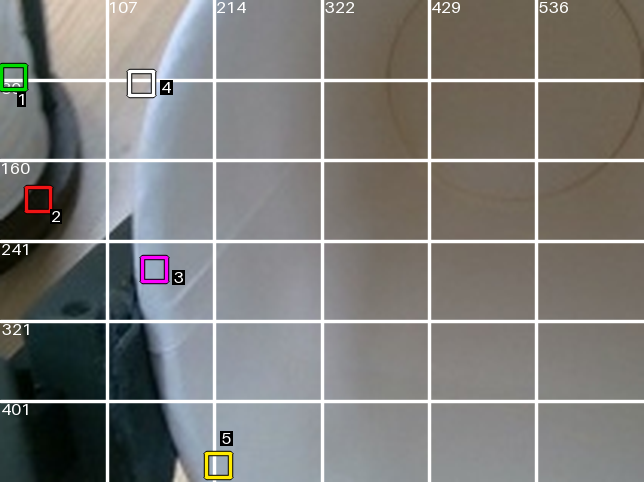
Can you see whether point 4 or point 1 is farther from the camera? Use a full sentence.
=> Seen from the camera, of point 4 and point 1 the further one is point 4.
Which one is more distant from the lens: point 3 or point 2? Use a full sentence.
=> In terms of distance to the camera, between point 3 and point 2 the larger belongs to point 2.
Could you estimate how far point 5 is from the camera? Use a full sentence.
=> The camera is separated from point 5 by 7.0 centimetres.
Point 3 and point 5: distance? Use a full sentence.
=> The distance separating point 3 and point 5 is roughly 2.1 centimetres.
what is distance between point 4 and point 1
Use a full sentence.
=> The direct distance between point 4 and point 1 works out to 7.4 centimetres.
